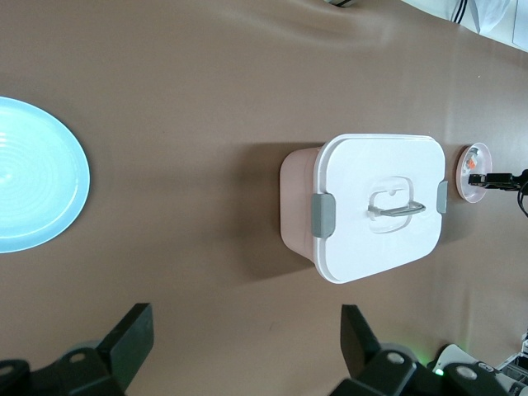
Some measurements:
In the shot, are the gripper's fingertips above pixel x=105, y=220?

No.

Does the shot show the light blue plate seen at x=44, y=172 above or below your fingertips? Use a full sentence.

In the shot, the light blue plate seen at x=44, y=172 is above the fingertips.

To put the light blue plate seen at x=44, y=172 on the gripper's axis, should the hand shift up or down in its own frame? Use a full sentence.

In the end effector's frame, pointing straight at the light blue plate seen at x=44, y=172 requires the gripper to move up.

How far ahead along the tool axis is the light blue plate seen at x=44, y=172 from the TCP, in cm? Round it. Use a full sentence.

The approach-axis offset between the TCP and the light blue plate seen at x=44, y=172 is 25 cm.

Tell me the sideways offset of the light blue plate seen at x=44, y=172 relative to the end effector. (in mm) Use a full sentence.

In the left-right direction, the light blue plate seen at x=44, y=172 is displaced from the claw by 274 mm left.

